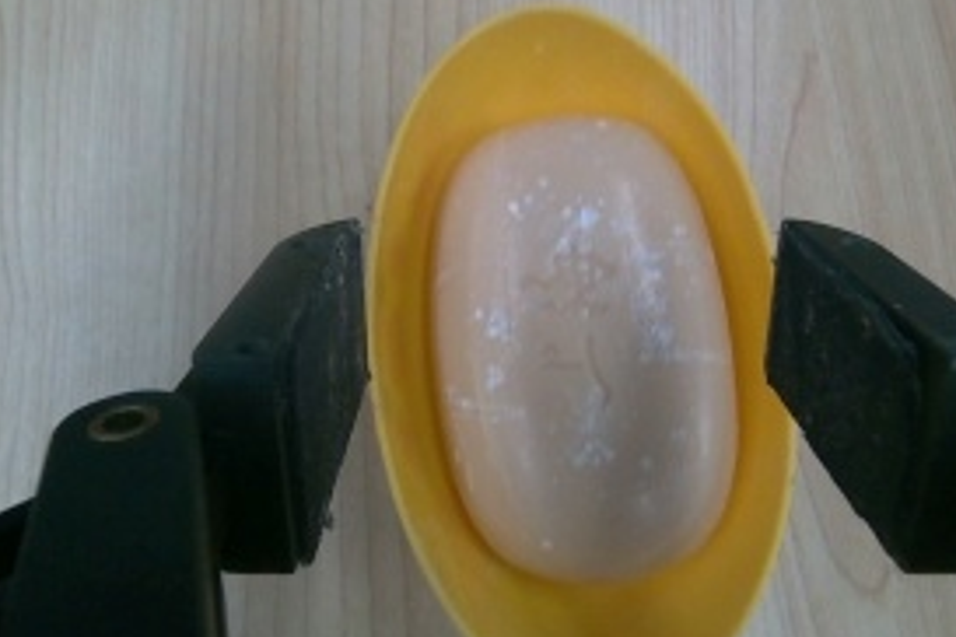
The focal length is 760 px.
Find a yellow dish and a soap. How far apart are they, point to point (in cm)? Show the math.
Yellow dish: pixel (551, 64), depth ≈ 15.4 cm
Soap: pixel (586, 386), depth ≈ 13.8 cm
Offset across the image ≈ 6.2 cm
Depth offset = 15.4 - 13.8 = 1.6 cm
Distance = √(offset across the image² + depth offset²) = √(6.2² + 1.6²) = 6.4 cm
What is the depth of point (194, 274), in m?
0.19
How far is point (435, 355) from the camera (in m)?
0.14
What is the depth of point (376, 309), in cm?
13.9
